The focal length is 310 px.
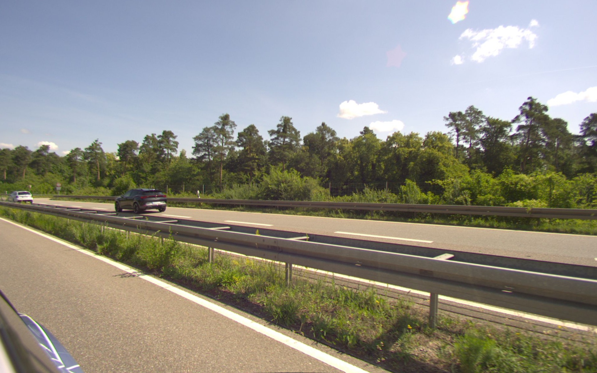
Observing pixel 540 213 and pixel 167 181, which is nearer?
pixel 540 213

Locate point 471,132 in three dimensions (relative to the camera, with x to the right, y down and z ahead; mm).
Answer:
(37811, -10924, 66139)

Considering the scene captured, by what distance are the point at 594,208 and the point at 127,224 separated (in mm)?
13993

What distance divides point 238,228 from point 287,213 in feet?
19.4

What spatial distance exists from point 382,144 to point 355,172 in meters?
8.32

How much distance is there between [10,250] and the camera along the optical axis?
8016mm

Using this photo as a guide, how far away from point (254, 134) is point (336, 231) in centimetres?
6262

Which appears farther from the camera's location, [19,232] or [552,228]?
[19,232]

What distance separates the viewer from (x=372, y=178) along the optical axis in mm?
57786

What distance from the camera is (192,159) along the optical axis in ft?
242

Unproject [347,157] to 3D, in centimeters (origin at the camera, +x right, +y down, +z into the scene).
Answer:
(1082, -544, 6229)

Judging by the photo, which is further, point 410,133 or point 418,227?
point 410,133

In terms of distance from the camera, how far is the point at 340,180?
205 ft

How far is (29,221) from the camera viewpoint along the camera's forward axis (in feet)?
47.1

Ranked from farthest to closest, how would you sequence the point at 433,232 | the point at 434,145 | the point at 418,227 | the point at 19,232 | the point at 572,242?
the point at 434,145 > the point at 19,232 > the point at 418,227 > the point at 433,232 > the point at 572,242

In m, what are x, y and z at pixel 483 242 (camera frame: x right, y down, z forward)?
(4.62, 1.35, 7.54)

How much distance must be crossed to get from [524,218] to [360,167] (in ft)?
162

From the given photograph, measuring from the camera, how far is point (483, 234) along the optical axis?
28.8ft

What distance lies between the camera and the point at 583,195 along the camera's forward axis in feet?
33.9

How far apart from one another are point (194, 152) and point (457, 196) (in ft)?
229

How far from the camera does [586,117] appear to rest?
59.8 meters

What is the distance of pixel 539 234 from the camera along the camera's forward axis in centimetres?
840

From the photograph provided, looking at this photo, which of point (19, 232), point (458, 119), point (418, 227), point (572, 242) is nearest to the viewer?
point (572, 242)
